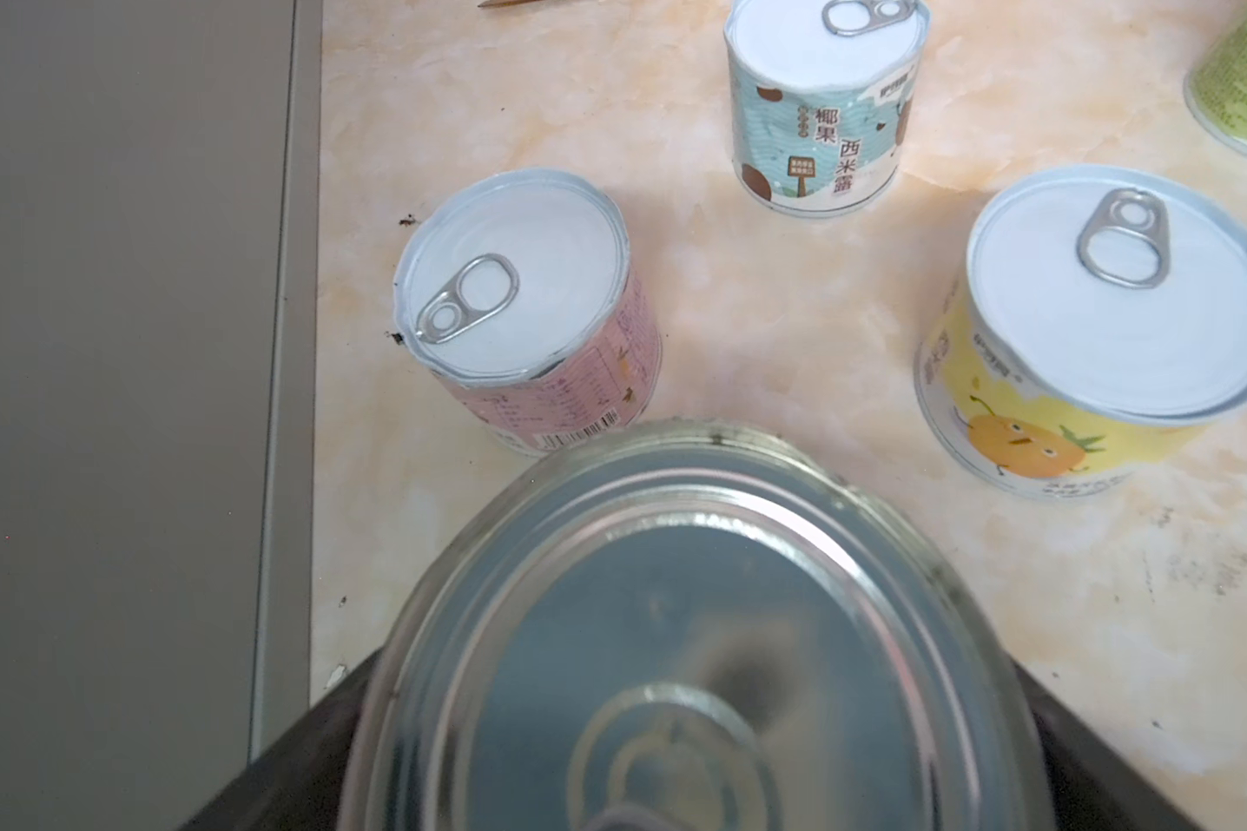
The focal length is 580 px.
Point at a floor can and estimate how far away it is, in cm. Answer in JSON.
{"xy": [523, 313], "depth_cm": 17.3}
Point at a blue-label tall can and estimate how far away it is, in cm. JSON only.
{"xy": [829, 21], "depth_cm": 21.7}
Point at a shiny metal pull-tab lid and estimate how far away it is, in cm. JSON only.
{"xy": [1131, 213], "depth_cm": 16.2}
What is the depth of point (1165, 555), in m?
0.17
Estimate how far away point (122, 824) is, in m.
0.13
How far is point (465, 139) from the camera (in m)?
0.30
